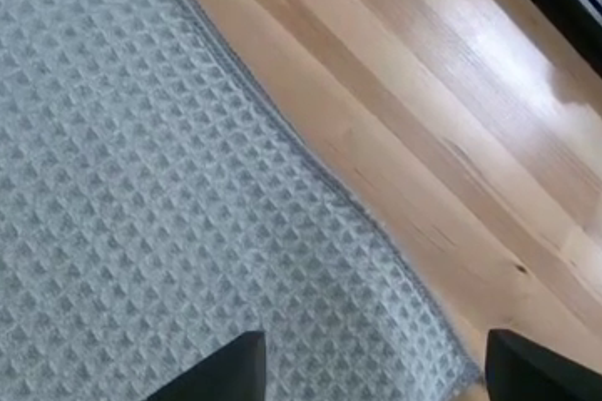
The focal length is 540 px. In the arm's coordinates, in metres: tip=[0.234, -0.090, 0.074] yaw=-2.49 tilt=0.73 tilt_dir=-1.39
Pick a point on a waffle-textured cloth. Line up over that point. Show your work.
Waffle-textured cloth: at (71, 211)
Where the gripper would land: (260, 378)
Offset right in the image ~ -0.068 m
Offset up in the image ~ 0.053 m
Image right, in the arm's axes = (cos(yaw), sin(yaw)) = (cos(-2.49), sin(-2.49)) = (-0.795, -0.606)
Image up, in the arm's axes = (-sin(yaw), cos(yaw)) = (0.606, -0.795)
Move = offset right * image right + offset up * image up = -0.068 * (-0.795, -0.606) + 0.053 * (0.606, -0.795) = (0.086, -0.001) m
Target = tip + move = (0.234, -0.090) + (0.086, -0.001) = (0.320, -0.091) m
Distance to move = sqrt(0.086**2 + (-0.001)**2) = 0.086 m
Lined up before the move (within 0.02 m)? 0.086 >= 0.02, so no
